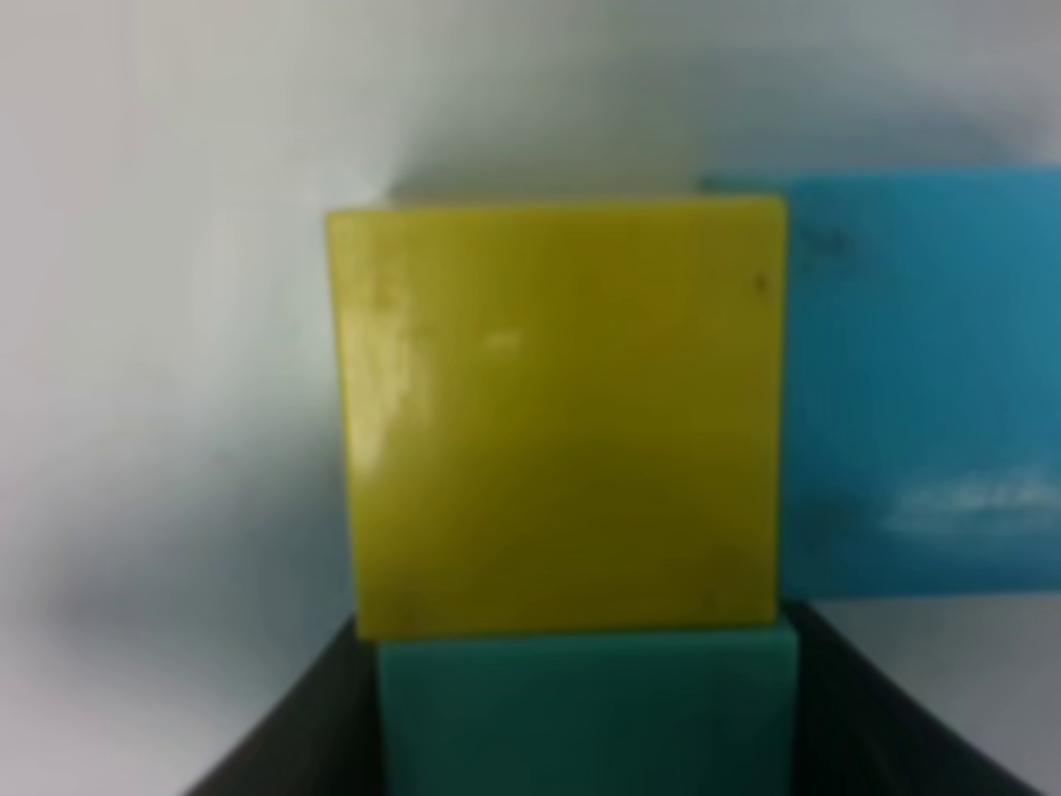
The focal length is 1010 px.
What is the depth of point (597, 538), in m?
0.10
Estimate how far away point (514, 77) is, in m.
0.12
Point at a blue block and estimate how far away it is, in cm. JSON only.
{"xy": [920, 382], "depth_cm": 9.4}
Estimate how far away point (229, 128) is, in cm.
12.2
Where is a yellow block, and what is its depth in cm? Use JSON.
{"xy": [562, 417], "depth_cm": 9.3}
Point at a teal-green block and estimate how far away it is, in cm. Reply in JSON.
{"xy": [584, 715], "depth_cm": 10.1}
